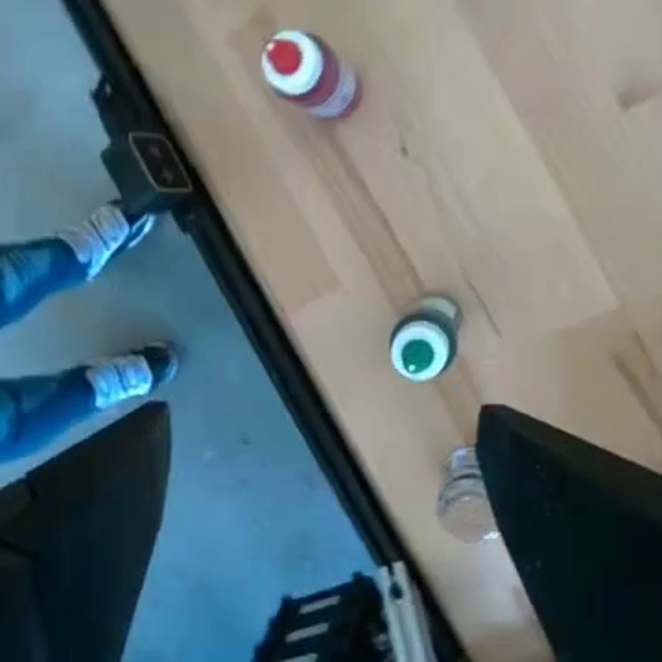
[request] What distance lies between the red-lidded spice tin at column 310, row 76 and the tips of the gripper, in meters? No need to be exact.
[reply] Distance is 0.23 m.
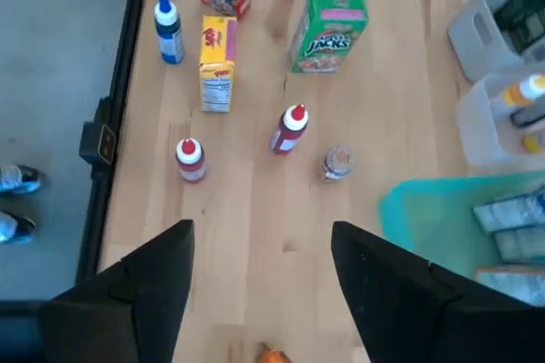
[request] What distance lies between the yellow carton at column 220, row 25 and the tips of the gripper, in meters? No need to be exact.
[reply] Distance is 0.34 m.
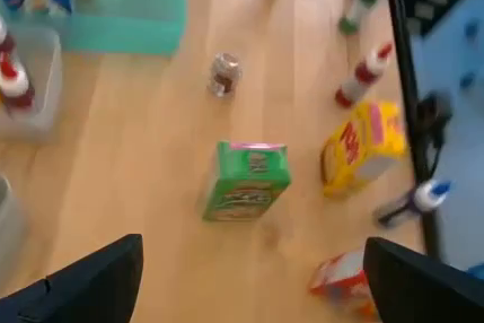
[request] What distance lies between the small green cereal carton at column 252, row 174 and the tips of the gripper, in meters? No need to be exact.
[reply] Distance is 0.24 m.
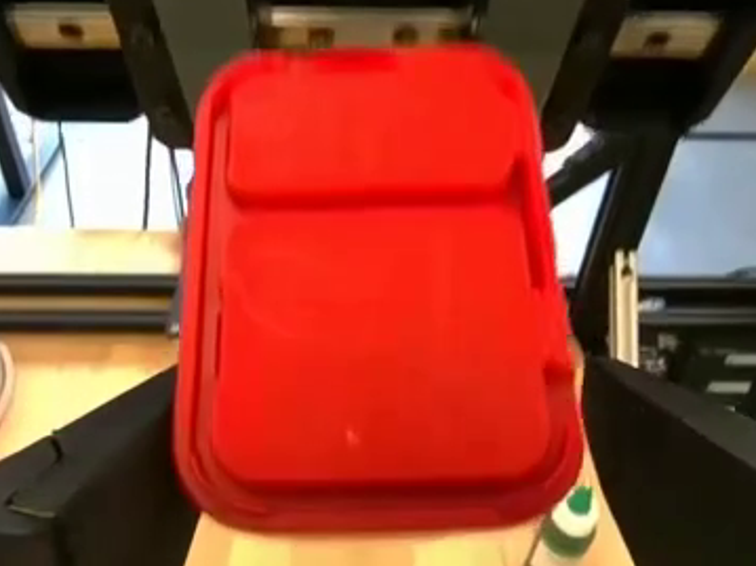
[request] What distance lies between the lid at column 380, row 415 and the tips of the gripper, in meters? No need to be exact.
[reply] Distance is 0.03 m.
